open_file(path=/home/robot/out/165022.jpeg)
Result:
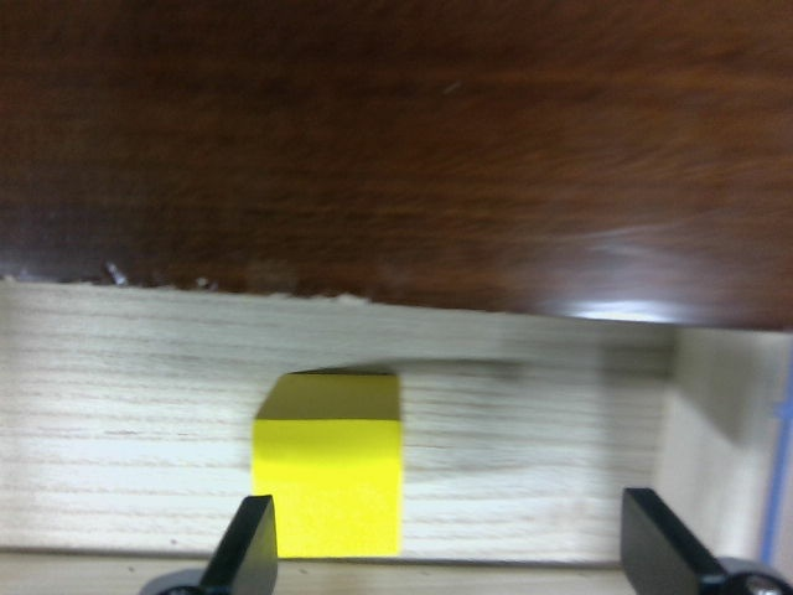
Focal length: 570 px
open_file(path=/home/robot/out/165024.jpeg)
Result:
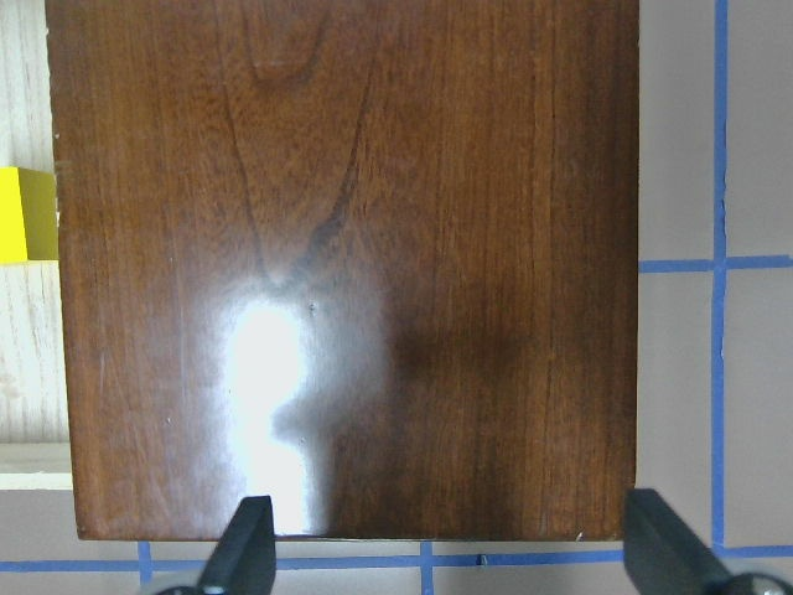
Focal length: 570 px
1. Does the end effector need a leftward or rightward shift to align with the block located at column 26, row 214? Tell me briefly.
My answer: left.
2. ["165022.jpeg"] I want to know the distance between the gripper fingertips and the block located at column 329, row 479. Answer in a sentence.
It measures 0.046 meters.
